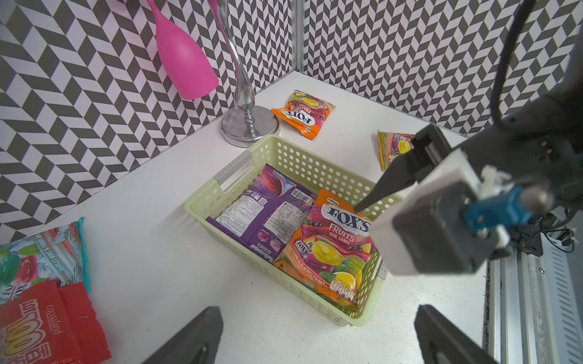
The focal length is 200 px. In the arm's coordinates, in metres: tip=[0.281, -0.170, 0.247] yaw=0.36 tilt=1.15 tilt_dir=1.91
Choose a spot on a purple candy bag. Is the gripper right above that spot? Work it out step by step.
Purple candy bag: at (262, 220)
Spot straight below the gripper: (299, 347)
Gap right in the picture ≈ -0.066 m
Gap up in the picture ≈ 0.163 m
Picture right, in the arm's axes = (cos(yaw), sin(yaw)) = (cos(0.36), sin(0.36)) = (0.936, 0.352)
Picture up, in the arm's axes = (-sin(yaw), cos(yaw)) = (-0.352, 0.936)
Move = gap right × picture right + gap up × picture up = -0.066 × (0.936, 0.352) + 0.163 × (-0.352, 0.936) = (-0.119, 0.129) m
Goal = tip + move = (0.281, -0.170) + (-0.119, 0.129) = (0.162, -0.041) m
Distance to move = √((-0.119)² + 0.129²) = 0.176 m
Lined up (within 0.02 m)? 0.176 ≥ 0.02, so no
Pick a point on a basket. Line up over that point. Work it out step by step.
Basket: at (314, 172)
Spot straight below the gripper: (299, 347)
Gap right in the picture ≈ 0.027 m
Gap up in the picture ≈ 0.270 m
Picture right, in the arm's axes = (cos(yaw), sin(yaw)) = (cos(0.36), sin(0.36)) = (0.936, 0.352)
Picture up, in the arm's axes = (-sin(yaw), cos(yaw)) = (-0.352, 0.936)
Move = gap right × picture right + gap up × picture up = 0.027 × (0.936, 0.352) + 0.270 × (-0.352, 0.936) = (-0.070, 0.262) m
Goal = tip + move = (0.281, -0.170) + (-0.070, 0.262) = (0.211, 0.092) m
Distance to move = √((-0.070)² + 0.262²) = 0.271 m
Already lined up (within 0.02 m)? 0.271 ≥ 0.02, so no
